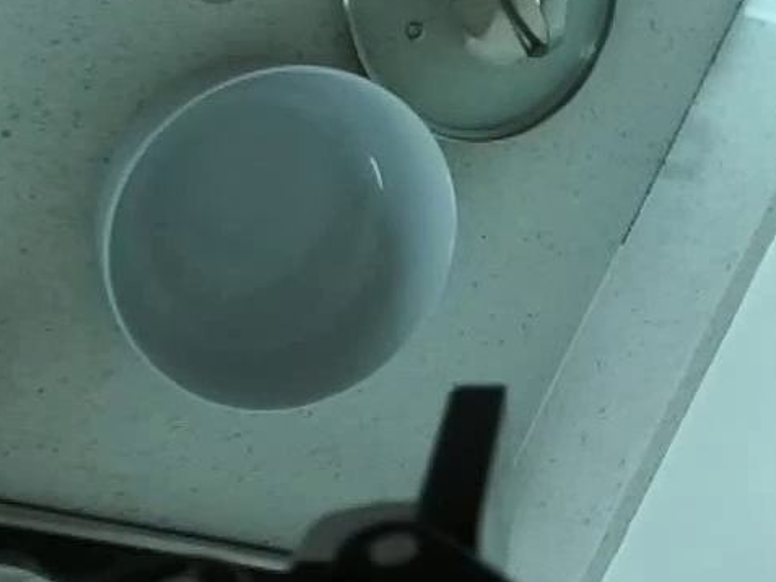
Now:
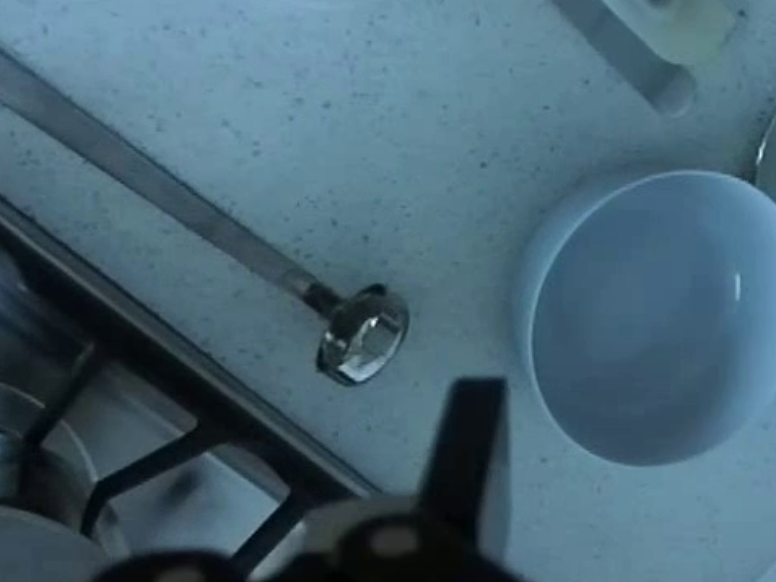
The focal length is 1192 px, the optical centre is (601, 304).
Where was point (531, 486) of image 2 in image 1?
[227, 439]
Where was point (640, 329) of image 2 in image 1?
[282, 242]
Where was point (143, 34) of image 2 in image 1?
out of view
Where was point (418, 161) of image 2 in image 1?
out of view
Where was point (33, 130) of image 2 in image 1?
out of view
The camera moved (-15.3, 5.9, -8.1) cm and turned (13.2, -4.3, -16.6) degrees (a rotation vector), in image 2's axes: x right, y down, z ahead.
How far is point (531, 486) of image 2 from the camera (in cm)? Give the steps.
In image 1: (227, 439)
Lens distortion: small
With the camera's turn undone = (227, 439) rotated by (-13.2, 4.3, 16.6) degrees = (245, 614)
Parallax in x = 245 - 531 = -286 px
Pixels from centre = 245 - 601 = -356 px
Depth = (focal length * move right - pixels from centre * move ahead) / parallax = (1192 * (-15.3) - (-356) * (-8.1)) / (-286) = (-18237.6 - 2883.6) / (-286) = -21121.2 / (-286) = 73.9 cm
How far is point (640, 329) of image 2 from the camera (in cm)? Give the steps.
In image 1: (282, 242)
Lens distortion: small
With the camera's turn undone = (282, 242) rotated by (-13.2, 4.3, 16.6) degrees = (365, 438)
Parallax in x = 365 - 640 = -275 px
Pixels from centre = 365 - 601 = -236 px
Depth = (focal length * move right - pixels from centre * move ahead) / parallax = (1192 * (-15.3) - (-236) * (-8.1)) / (-275) = (-18237.6 - 1911.6) / (-275) = -20149.2 / (-275) = 73.3 cm
